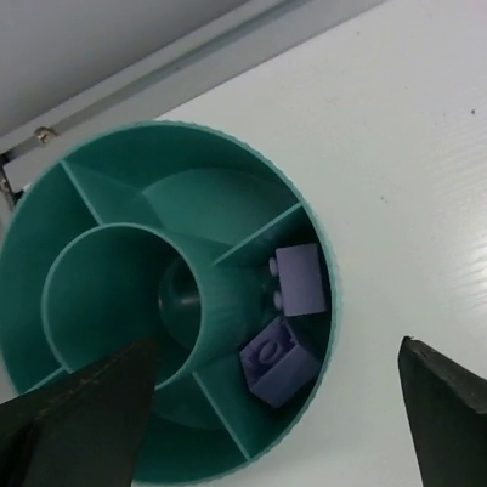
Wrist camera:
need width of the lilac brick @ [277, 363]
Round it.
roughly 3 centimeters
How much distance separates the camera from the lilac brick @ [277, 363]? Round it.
roughly 22 centimeters
